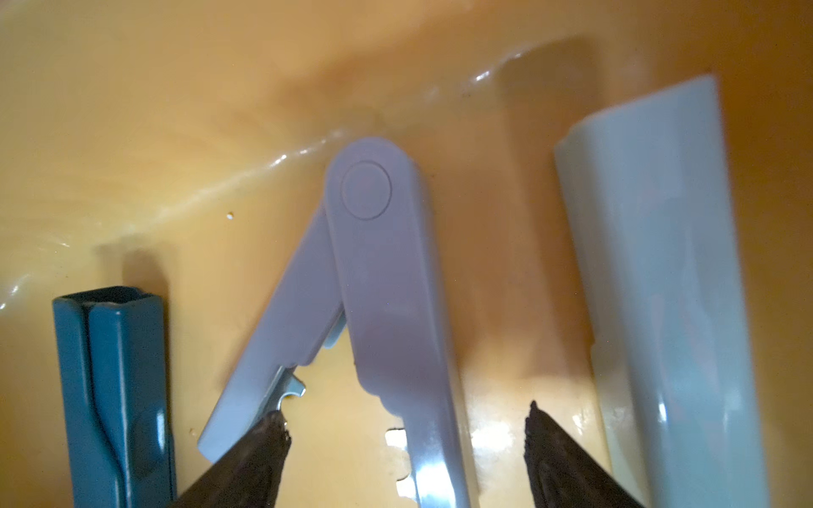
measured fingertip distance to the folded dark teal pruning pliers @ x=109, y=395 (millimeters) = 133
